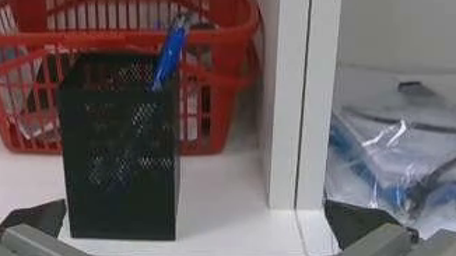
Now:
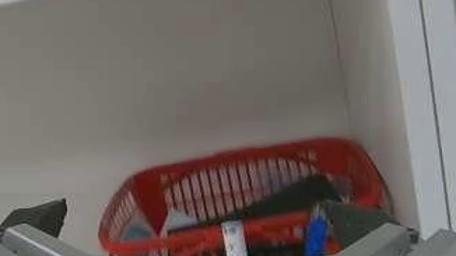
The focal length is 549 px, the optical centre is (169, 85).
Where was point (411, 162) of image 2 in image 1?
out of view
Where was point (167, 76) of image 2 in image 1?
out of view
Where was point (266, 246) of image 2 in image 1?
[124, 55]
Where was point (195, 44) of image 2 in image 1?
out of view
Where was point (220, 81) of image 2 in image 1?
out of view
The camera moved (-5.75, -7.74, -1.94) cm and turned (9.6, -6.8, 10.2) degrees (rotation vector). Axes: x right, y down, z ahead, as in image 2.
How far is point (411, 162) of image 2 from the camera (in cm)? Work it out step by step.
In image 1: out of view, so can't triangulate
Depth by eye ~ 35.8 cm
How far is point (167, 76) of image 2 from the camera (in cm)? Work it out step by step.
In image 1: out of view, so can't triangulate
Depth by eye ~ 61.0 cm
